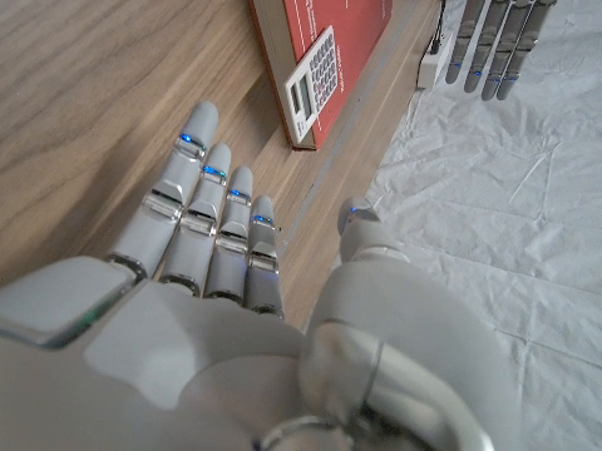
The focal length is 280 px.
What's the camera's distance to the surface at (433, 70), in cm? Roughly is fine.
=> 83cm
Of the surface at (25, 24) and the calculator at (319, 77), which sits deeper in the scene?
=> The calculator at (319, 77)
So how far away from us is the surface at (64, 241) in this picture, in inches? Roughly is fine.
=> 6in
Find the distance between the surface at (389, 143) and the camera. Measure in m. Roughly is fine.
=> 0.79m
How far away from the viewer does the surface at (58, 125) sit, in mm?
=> 130mm
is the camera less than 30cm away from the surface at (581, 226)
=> No
